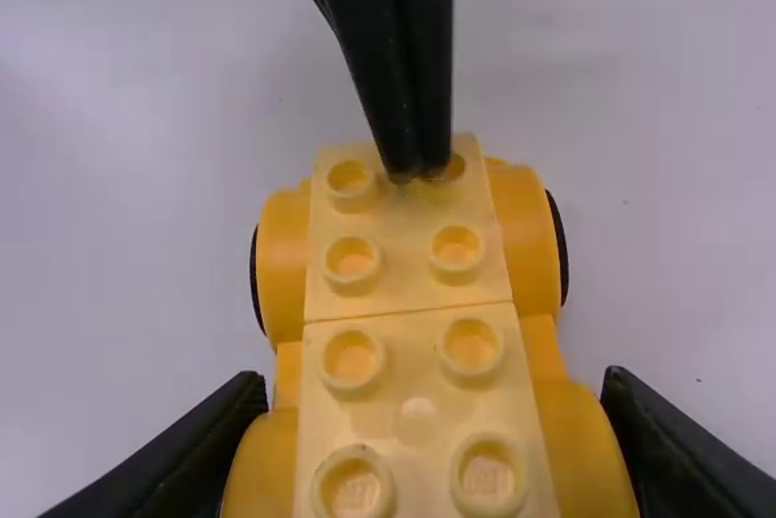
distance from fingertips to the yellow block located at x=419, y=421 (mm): 29
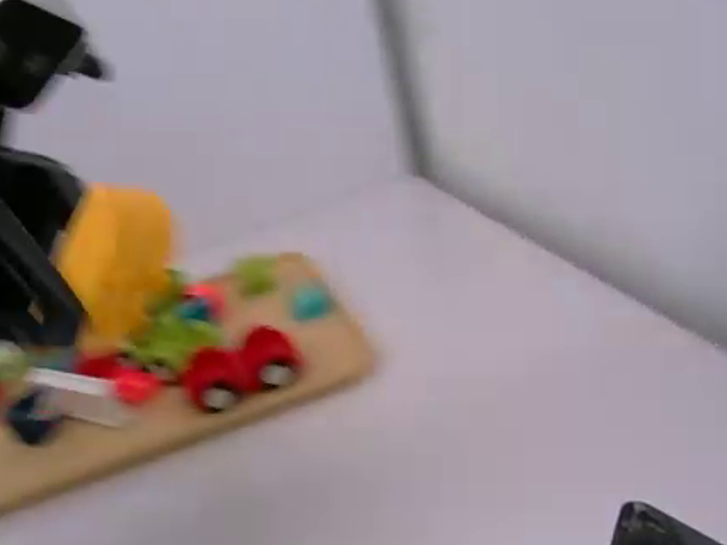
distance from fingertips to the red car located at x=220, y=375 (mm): 419
